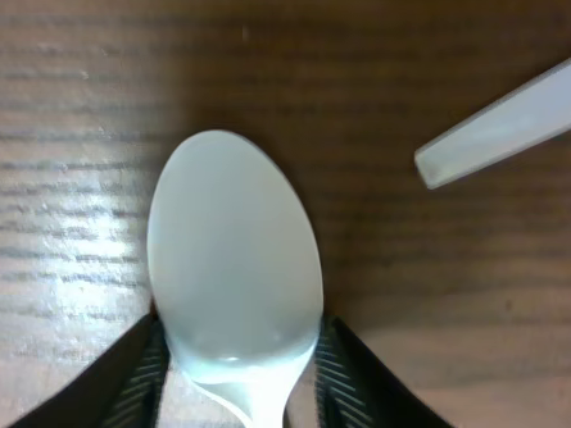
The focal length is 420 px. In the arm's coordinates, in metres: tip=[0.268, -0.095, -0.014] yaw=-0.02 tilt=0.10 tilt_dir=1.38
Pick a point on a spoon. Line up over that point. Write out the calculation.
Spoon: at (232, 244)
Spot straight below the gripper: (237, 348)
Offset right in the image ~ -0.002 m
Offset up in the image ~ 0.028 m
Image right, in the arm's axes = (cos(yaw), sin(yaw)) = (cos(-0.02), sin(-0.02)) = (1.000, -0.020)
Image up, in the arm's axes = (-sin(yaw), cos(yaw)) = (0.020, 1.000)
Move = offset right * image right + offset up * image up = -0.002 * (1.000, -0.020) + 0.028 * (0.020, 1.000) = (-0.001, 0.028) m
Target = tip + move = (0.268, -0.095) + (-0.001, 0.028) = (0.267, -0.067) m
Length of the move = sqrt((-0.001)**2 + 0.028**2) = 0.028 m
Lined up before moving (within 0.02 m)? 0.028 >= 0.02, so no
